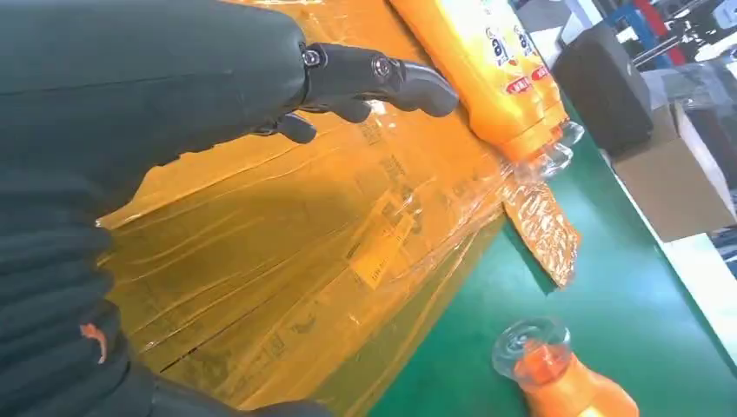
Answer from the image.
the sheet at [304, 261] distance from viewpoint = 229 millimetres.
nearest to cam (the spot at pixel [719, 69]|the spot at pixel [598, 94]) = The spot at pixel [598, 94].
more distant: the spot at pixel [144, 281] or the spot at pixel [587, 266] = The spot at pixel [587, 266].
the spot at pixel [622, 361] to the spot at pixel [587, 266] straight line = 120 millimetres.
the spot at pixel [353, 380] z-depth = 221 millimetres.
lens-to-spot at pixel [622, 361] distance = 451 millimetres.
